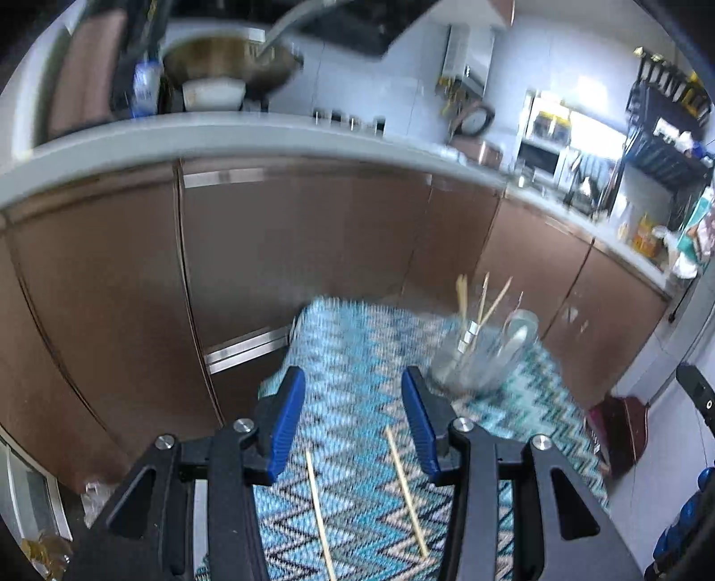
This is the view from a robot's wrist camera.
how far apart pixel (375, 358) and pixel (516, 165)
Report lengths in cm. 116.8
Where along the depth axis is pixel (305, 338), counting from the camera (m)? 0.472
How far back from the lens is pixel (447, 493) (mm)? 271
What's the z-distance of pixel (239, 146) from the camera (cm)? 28.6
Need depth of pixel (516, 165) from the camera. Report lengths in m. 1.008
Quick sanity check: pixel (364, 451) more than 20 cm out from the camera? Yes.
